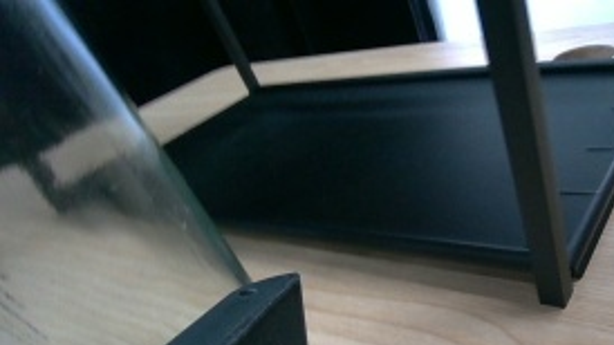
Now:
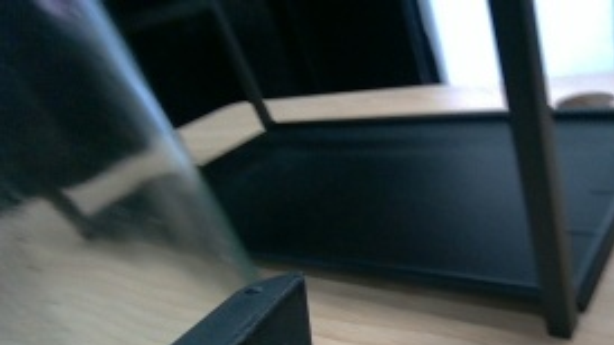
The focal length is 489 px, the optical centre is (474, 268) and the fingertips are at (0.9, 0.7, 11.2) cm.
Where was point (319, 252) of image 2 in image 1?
[303, 219]
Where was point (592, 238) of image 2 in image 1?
[589, 199]
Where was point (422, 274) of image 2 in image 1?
[409, 241]
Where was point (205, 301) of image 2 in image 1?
[169, 272]
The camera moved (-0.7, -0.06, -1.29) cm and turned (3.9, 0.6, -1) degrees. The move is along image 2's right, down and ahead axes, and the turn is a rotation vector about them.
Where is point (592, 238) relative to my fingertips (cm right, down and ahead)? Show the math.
In image 1: (589, 199)
Lens distortion: small
Without the rotation = (589, 199) rotated by (-3.9, -0.6, 1) degrees = (584, 235)
Parallax in x = 584 - 592 = -8 px, too small to triangulate
Depth ≈ 22.8 cm
Right of the camera = (x - centre x) * depth / focal length = (592 - 474) * 22.8 / 489 = 5.5 cm
Down from the camera = (y - centre y) * depth / focal length = (238 - 268) * 22.8 / 489 = -1.4 cm
Offset = (right, down, depth) - fingertips = (5.5, -1.4, 22.8) - (0.9, 0.7, 11.2) = (4.6, -2.1, 11.6) cm
Between the fingers? no
